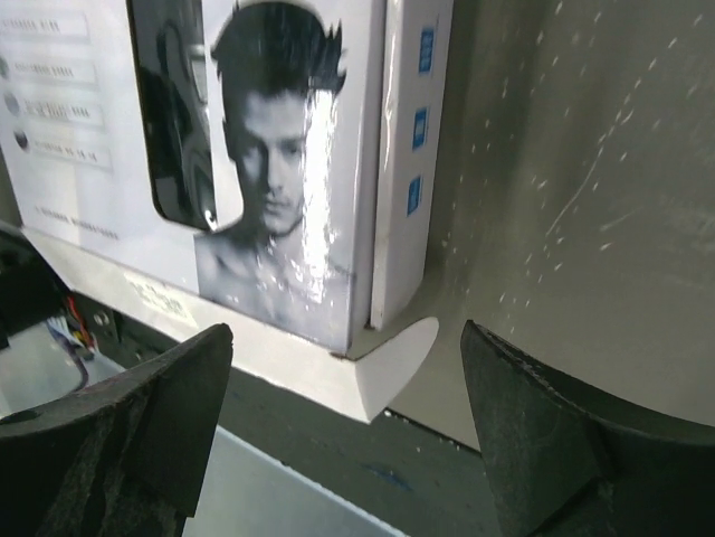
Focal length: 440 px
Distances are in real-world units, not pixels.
- Distance (point (327, 283), point (293, 34)): 3.7 in
- point (293, 34) depth estimate: 6.0 in
- point (267, 283) depth from viewpoint: 7.8 in
- point (99, 118) depth: 8.7 in
- distance to point (45, 159) minus distance to point (385, 38): 4.4 in
- point (327, 283) z distance from camera: 7.1 in
